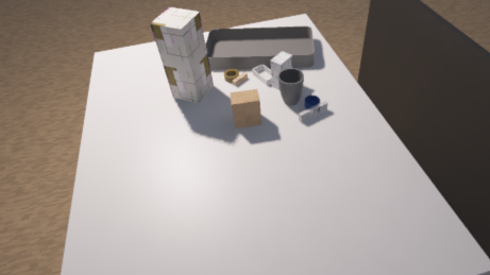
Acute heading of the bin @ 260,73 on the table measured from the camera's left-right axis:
55 degrees
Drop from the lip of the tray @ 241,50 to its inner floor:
47 mm
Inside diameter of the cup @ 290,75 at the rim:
66 mm
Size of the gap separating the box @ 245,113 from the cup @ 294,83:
68 mm
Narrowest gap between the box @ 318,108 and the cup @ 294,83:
50 mm
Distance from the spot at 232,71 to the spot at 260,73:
93 mm
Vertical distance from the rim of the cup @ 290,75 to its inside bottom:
88 mm
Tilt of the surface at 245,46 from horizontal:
0 degrees
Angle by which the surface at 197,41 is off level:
90 degrees
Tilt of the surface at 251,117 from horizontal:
90 degrees
